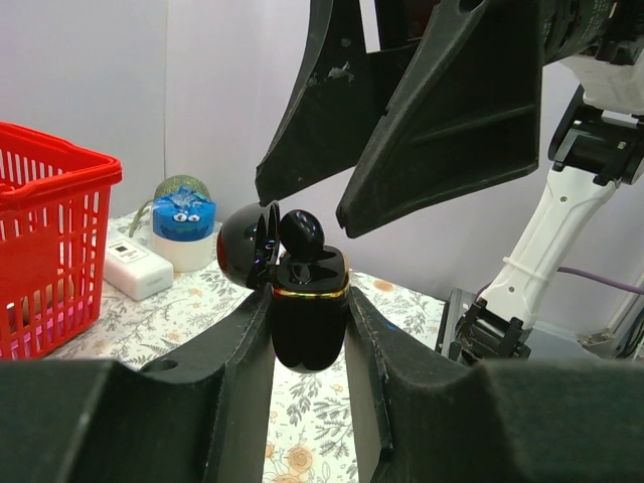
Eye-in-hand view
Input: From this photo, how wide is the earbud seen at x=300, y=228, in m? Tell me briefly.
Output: The span of the earbud seen at x=300, y=228 from edge to edge is 0.014 metres.
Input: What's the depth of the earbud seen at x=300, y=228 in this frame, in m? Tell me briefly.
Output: The distance from the camera to the earbud seen at x=300, y=228 is 0.130 metres.
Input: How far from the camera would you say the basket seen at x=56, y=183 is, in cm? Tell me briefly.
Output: The camera is separated from the basket seen at x=56, y=183 by 39.7 centimetres.
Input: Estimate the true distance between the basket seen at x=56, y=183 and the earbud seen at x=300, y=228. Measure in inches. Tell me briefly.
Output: Straight-line distance, the basket seen at x=56, y=183 to the earbud seen at x=300, y=228: 14.8 inches.
